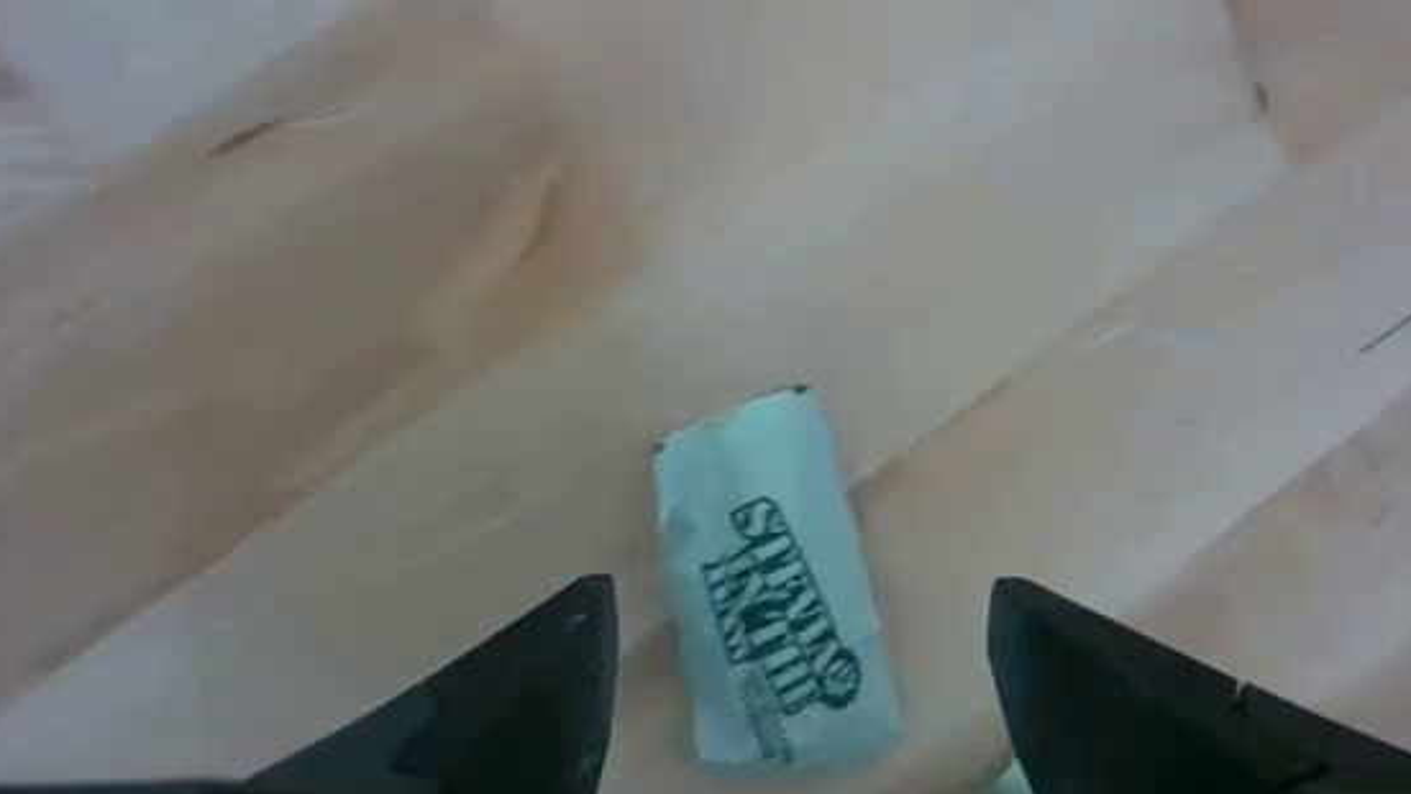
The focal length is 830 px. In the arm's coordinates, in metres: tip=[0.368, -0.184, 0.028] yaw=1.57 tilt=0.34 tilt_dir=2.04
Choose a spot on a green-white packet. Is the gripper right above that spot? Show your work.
Green-white packet: at (784, 656)
Where the gripper would land: (785, 592)
Error right in the picture ≈ 0.000 m
Error up in the picture ≈ -0.010 m
Picture right, in the arm's axes = (cos(yaw), sin(yaw)) = (cos(1.57), sin(1.57)) = (0.001, 1.000)
Picture up, in the arm's axes = (-sin(yaw), cos(yaw)) = (-1.000, 0.001)
Move = error right × picture right + error up × picture up = 0.000 × (0.001, 1.000) + (-0.010) × (-1.000, 0.001) = (0.010, 0.000) m
New position = tip + move = (0.368, -0.184) + (0.010, 0.000) = (0.378, -0.184) m
Length of the move = √(0.010² + 0.000²) = 0.010 m
Lined up (within 0.02 m)? 0.010 < 0.02, so yes
